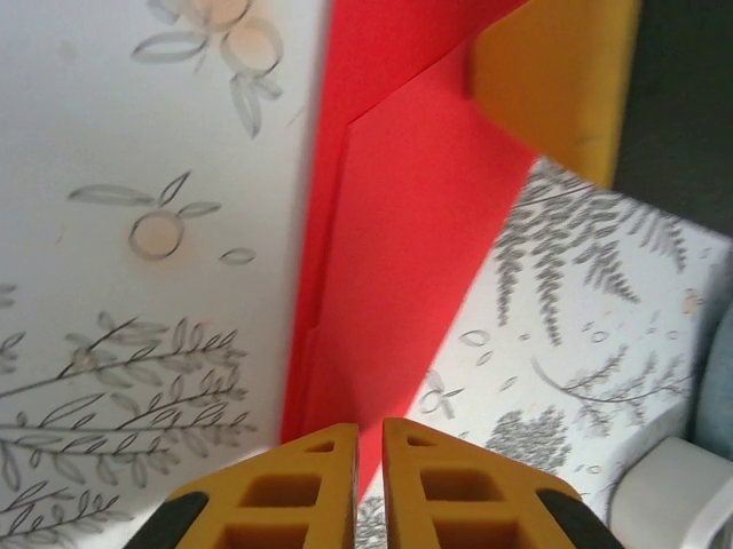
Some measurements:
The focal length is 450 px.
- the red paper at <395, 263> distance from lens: 0.10 meters
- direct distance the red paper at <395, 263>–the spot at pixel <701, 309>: 0.16 meters
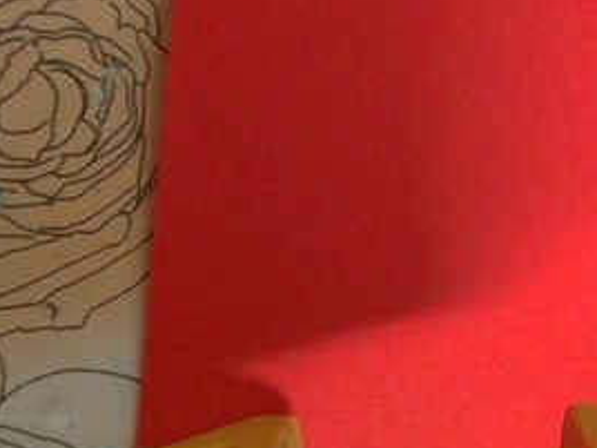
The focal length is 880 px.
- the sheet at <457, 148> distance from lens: 0.09 meters
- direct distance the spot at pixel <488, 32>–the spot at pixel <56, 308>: 0.05 meters
